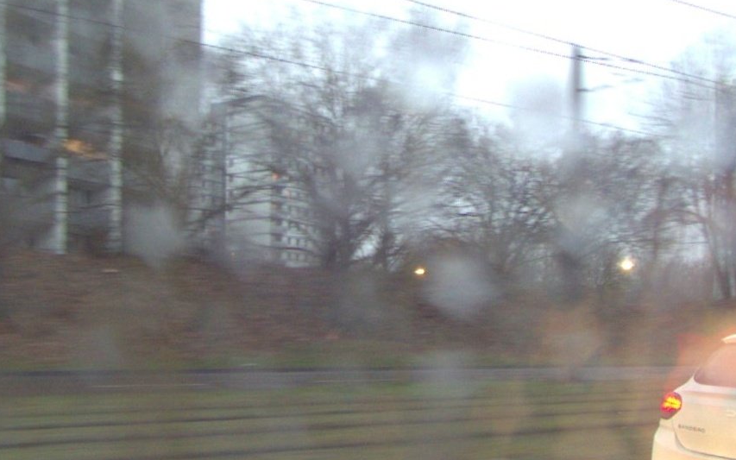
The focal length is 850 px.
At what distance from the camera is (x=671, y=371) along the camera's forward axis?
4870 mm

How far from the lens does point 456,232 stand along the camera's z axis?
43457 mm

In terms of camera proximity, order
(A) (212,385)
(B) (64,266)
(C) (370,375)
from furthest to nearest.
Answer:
(B) (64,266) → (C) (370,375) → (A) (212,385)

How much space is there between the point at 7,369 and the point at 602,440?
19006mm

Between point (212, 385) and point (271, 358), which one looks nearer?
point (212, 385)

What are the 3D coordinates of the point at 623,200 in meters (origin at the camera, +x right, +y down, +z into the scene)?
(11.25, -1.15, 39.70)

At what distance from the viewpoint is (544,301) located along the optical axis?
40.3 metres

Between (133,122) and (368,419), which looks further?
(368,419)

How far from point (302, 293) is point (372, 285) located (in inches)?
157

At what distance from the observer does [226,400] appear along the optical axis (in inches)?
539

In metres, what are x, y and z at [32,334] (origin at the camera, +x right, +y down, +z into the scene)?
(-9.77, 2.87, 23.75)

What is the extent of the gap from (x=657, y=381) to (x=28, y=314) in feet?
73.3

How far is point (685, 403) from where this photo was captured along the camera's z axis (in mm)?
4762

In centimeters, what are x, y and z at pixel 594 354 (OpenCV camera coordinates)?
(880, 473, 3415)

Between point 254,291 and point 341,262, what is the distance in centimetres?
630

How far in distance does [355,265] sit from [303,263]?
2995mm

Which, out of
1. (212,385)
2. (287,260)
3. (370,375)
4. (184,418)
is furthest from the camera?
(287,260)

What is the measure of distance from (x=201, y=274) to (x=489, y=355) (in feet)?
36.2

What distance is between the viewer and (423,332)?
32.8 metres

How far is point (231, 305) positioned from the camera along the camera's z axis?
29.5 meters

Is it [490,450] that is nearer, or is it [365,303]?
[490,450]

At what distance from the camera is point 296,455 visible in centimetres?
809

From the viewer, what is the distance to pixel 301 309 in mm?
31140
